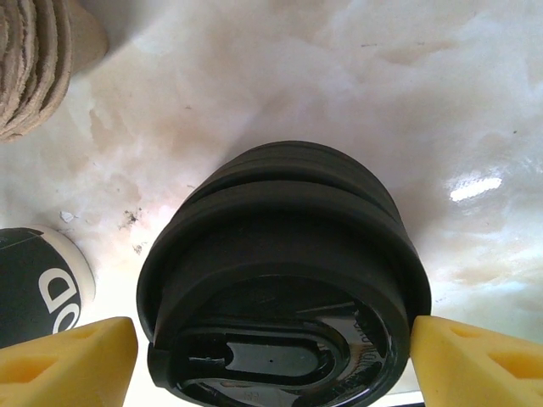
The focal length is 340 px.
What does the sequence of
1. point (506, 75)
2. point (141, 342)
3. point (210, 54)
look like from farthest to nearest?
point (141, 342), point (210, 54), point (506, 75)

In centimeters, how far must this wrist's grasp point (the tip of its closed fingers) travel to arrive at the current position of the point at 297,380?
1.7

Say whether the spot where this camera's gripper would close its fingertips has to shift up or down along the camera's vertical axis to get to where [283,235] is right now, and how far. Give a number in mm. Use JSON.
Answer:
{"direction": "up", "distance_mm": 29}

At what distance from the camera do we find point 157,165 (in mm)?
150

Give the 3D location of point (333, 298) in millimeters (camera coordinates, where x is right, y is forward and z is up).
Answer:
(15, 82, -23)

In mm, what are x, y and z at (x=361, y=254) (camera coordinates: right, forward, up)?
(22, 82, -12)

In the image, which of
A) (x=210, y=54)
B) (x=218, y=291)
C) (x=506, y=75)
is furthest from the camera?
(x=210, y=54)

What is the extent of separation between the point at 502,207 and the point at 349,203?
7.3cm

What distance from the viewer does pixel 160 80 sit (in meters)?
0.14

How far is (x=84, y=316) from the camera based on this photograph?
0.649 ft

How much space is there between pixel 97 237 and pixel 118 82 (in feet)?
0.27

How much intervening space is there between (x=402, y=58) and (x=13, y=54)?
0.11 metres

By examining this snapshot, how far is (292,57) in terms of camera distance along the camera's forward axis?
0.395 feet

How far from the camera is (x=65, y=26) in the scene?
92mm

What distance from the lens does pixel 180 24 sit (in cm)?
12.7

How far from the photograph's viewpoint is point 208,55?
0.13 metres

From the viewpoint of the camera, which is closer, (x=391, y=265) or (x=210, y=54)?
(x=391, y=265)

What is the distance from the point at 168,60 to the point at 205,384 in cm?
11.8

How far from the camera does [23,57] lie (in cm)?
8.5

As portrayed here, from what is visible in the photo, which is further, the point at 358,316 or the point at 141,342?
the point at 141,342

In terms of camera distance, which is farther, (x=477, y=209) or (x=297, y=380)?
(x=477, y=209)

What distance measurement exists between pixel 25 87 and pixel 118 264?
0.351 ft

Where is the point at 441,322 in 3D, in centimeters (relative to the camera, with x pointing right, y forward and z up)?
(4.3, 8.4, -2.9)

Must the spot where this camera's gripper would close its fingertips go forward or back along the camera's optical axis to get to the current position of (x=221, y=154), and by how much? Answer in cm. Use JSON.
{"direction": "forward", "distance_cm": 4.7}

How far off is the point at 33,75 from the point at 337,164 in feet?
0.30

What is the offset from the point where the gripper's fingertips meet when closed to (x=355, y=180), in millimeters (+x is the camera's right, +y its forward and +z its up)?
(25, 8, 43)

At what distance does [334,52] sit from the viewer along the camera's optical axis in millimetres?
116
